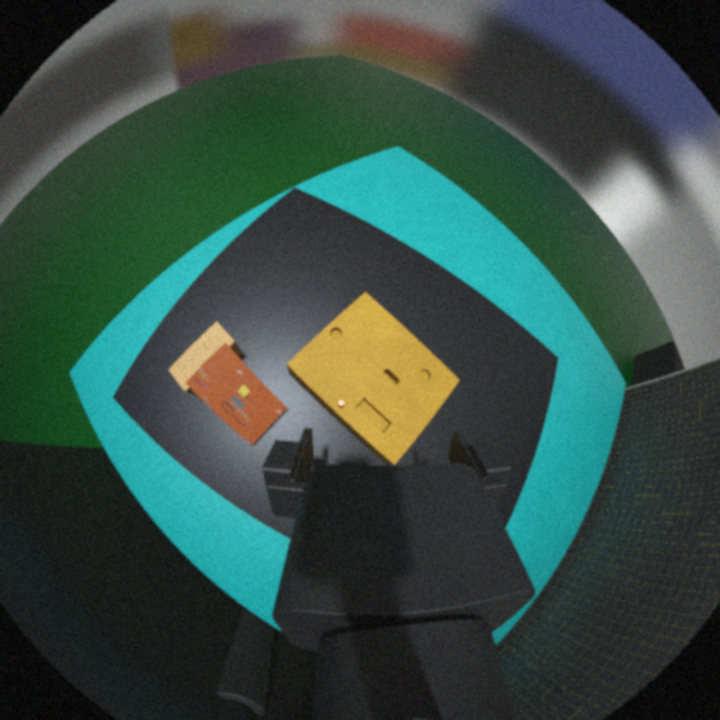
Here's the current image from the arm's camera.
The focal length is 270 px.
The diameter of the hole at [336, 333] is 1.3 cm.
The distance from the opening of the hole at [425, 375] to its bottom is 0.5 cm.
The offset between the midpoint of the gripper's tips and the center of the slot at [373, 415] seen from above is 3.0 cm.
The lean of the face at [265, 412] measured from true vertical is 61°.
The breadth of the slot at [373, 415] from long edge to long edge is 1.4 cm.
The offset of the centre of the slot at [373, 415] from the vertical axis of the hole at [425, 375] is 7.1 cm.
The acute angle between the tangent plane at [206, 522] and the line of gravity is 90°.
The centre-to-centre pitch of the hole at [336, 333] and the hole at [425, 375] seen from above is 10.4 cm.
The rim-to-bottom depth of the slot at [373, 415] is 1.0 cm.
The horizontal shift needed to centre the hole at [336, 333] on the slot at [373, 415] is 9.1 cm.
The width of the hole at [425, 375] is 1.3 cm.
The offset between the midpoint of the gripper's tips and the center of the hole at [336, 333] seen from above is 11.2 cm.
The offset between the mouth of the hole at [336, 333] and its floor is 0.8 cm.
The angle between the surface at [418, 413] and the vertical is 90°.
